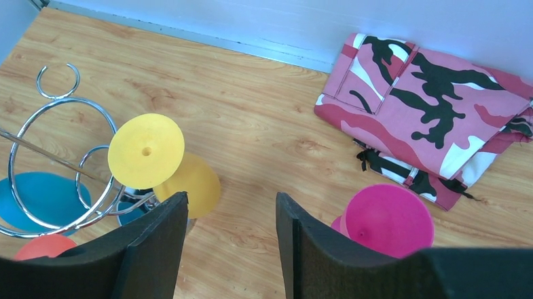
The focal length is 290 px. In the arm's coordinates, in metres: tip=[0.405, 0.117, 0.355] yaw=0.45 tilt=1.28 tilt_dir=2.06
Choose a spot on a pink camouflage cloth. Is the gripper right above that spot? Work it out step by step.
Pink camouflage cloth: pixel (434, 111)
Where the gripper would land: (266, 257)
Gap right in the image: about 0.248 m
Gap up in the image: about 0.184 m
Image right, in the arm's axes = (cos(yaw), sin(yaw)) = (cos(0.45), sin(0.45)) = (0.900, 0.435)
Image up, in the arm's axes = (-sin(yaw), cos(yaw)) = (-0.435, 0.900)
Move = gap right * image right + gap up * image up = 0.248 * (0.900, 0.435) + 0.184 * (-0.435, 0.900) = (0.143, 0.273) m
Goal = tip + move = (0.405, 0.117) + (0.143, 0.273) = (0.548, 0.390) m
Length of the move = sqrt(0.143^2 + 0.273^2) = 0.308 m
Lined up (within 0.02 m)? 0.308 >= 0.02, so no
